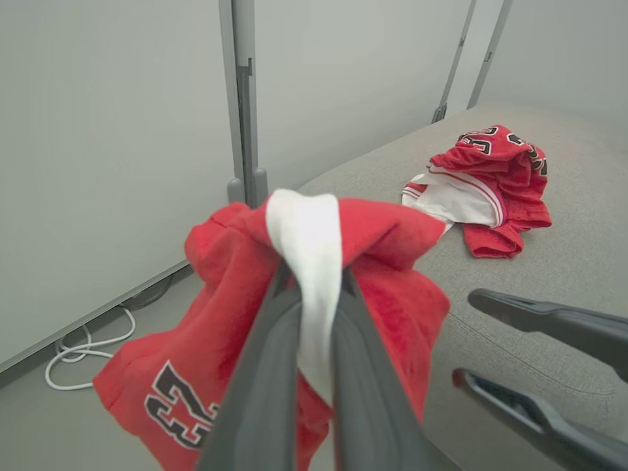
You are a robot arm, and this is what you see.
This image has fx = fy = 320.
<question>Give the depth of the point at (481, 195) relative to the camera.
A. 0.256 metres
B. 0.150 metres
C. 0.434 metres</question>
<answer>C. 0.434 metres</answer>
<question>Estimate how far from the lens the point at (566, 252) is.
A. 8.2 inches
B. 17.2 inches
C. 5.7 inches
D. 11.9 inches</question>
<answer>B. 17.2 inches</answer>
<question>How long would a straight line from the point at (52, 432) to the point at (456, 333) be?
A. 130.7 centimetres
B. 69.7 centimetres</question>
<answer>B. 69.7 centimetres</answer>
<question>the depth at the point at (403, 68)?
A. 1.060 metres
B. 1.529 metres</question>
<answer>A. 1.060 metres</answer>
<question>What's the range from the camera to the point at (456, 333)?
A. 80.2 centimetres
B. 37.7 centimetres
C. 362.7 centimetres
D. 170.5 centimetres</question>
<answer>B. 37.7 centimetres</answer>
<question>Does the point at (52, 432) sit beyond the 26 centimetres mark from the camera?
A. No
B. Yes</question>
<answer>B. Yes</answer>
